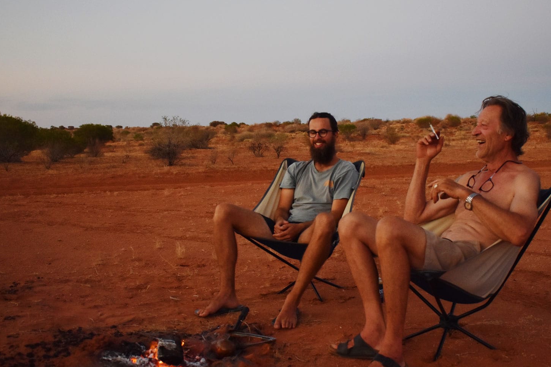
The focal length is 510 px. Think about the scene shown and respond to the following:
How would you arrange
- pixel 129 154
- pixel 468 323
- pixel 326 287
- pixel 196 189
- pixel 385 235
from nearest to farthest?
pixel 385 235, pixel 468 323, pixel 326 287, pixel 196 189, pixel 129 154

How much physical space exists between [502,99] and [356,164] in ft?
4.60

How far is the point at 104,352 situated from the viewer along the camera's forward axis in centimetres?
306

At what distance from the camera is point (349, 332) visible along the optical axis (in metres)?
3.42

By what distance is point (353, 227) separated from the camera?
301 centimetres

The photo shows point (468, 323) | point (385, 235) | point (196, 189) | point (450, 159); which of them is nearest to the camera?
point (385, 235)

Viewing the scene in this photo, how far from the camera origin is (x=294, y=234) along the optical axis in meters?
3.83

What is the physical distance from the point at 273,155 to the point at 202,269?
544 inches

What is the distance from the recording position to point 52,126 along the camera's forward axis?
21.2 meters

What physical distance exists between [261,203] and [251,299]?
79cm

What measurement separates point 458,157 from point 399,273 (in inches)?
589

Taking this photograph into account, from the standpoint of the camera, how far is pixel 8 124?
59.8ft

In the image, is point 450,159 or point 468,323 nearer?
point 468,323

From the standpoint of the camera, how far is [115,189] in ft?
36.2

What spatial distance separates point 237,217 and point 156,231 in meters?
3.26

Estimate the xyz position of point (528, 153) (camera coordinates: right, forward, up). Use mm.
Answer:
(8428, 16705, 991)

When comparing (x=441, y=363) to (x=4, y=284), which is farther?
(x=4, y=284)

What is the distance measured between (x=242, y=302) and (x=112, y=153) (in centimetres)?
1875

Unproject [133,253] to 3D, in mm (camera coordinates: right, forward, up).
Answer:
(-1541, 5696, -759)

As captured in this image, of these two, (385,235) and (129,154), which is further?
(129,154)

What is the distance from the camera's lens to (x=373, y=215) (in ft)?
24.1

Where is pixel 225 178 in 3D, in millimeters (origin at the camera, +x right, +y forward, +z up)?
(-1264, 13067, 118)

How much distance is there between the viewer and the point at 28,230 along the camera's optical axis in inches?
269
